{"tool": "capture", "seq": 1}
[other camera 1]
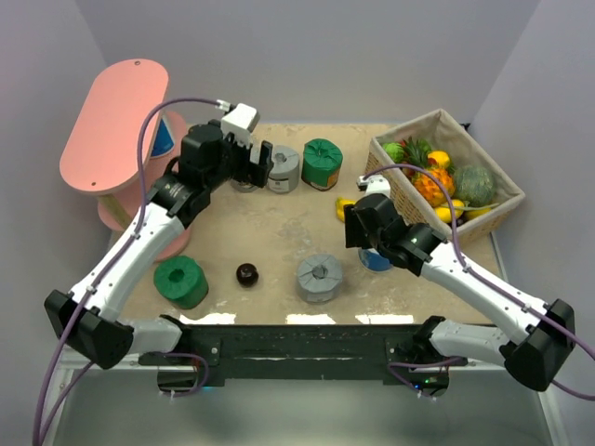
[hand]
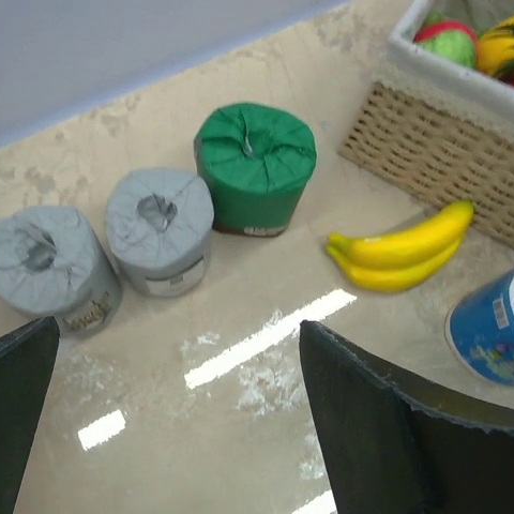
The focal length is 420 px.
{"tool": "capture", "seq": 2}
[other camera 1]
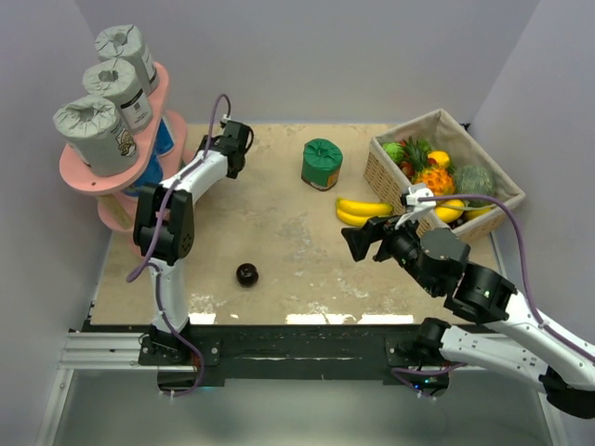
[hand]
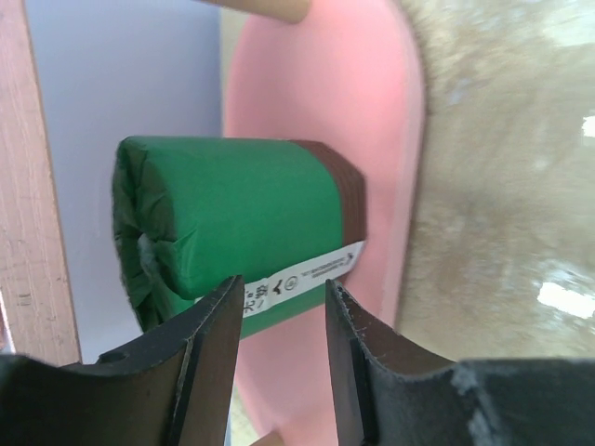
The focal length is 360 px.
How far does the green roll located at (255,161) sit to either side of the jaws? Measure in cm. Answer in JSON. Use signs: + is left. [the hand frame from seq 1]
{"left_cm": -6}

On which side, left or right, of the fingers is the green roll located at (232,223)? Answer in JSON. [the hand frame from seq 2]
{"value": "left"}

